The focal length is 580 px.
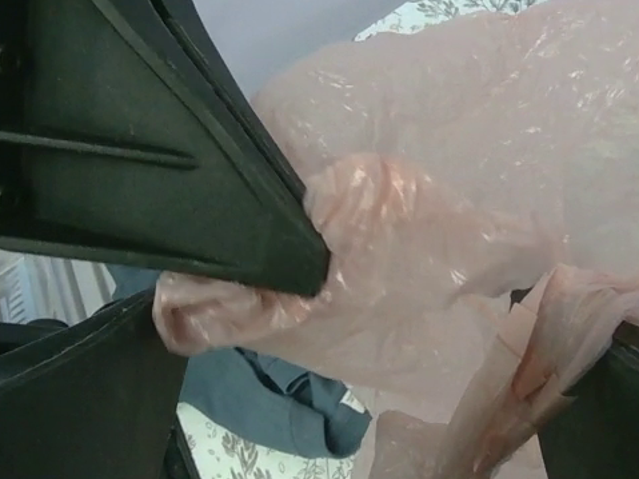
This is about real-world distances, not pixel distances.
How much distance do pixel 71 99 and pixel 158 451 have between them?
7.7 cm

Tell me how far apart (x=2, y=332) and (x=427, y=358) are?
0.366 m

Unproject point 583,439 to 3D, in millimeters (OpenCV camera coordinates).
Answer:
(47, 36, 101)

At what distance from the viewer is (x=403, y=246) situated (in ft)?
0.395

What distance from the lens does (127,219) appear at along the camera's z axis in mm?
128

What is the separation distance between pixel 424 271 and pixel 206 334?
0.052 metres

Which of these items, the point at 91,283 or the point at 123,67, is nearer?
the point at 123,67

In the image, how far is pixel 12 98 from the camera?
126 mm

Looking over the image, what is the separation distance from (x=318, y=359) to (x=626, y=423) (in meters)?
0.068

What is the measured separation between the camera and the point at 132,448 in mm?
112

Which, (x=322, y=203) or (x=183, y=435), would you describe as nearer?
(x=322, y=203)

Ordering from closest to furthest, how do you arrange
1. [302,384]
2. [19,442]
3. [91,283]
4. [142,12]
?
[19,442] → [142,12] → [302,384] → [91,283]

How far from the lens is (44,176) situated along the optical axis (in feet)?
0.430

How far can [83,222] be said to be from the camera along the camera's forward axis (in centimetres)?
13.1

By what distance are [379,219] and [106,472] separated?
6.8 cm

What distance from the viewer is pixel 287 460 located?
44.7 cm

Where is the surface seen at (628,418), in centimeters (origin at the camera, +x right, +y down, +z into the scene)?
(4.6, 2.7, 8.4)

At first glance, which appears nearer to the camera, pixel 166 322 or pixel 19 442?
pixel 19 442

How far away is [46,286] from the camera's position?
630mm

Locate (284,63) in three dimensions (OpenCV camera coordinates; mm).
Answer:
(-41, -212, 689)

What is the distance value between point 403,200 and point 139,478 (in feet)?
0.248

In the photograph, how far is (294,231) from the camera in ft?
0.389

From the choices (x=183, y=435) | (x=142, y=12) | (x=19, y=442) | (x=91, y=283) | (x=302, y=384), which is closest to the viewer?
(x=19, y=442)
